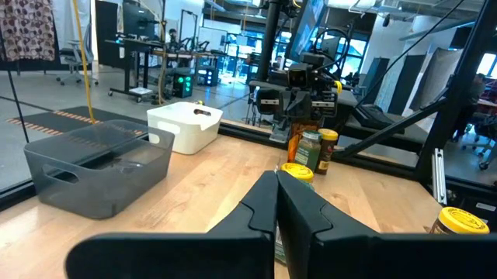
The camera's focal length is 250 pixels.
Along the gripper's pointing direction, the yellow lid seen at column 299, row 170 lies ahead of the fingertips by 22 cm.
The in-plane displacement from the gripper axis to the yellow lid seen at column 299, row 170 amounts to 6 cm right and 10 cm down.
